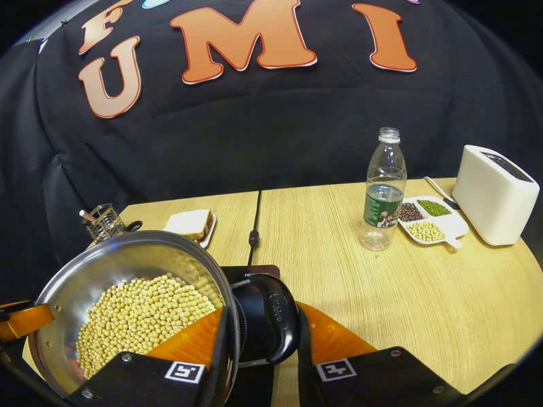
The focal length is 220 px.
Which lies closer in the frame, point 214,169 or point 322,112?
point 322,112

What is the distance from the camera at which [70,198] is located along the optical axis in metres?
0.546

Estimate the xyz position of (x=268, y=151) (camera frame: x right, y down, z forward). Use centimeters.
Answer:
(-0.7, -16.6, 59.2)

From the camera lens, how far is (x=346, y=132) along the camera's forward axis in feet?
1.799

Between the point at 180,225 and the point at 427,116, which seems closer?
the point at 180,225

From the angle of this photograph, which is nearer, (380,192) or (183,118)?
(380,192)

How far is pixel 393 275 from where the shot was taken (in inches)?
11.31

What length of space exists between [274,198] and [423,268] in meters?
0.390

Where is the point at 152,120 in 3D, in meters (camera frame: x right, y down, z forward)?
(-0.331, -0.274, 0.511)

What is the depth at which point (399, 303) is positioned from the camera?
0.791ft

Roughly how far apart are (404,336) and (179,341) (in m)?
0.270

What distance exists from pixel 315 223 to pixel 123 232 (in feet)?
1.529

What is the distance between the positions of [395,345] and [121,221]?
62.2cm

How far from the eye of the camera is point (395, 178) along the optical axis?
269 mm

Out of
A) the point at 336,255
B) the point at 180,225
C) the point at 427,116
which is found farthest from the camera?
the point at 427,116

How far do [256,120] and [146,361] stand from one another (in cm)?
58.5

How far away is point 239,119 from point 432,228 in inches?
21.17

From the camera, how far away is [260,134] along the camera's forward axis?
56.4 centimetres

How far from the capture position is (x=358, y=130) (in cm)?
54.1

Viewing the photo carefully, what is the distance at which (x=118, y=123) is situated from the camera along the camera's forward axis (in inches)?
19.45

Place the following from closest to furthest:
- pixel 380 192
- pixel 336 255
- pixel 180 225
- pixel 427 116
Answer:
pixel 380 192, pixel 336 255, pixel 180 225, pixel 427 116

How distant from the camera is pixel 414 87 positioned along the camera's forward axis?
1.429ft

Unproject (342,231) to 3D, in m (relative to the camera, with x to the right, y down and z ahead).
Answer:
(0.139, 0.061, 0.408)
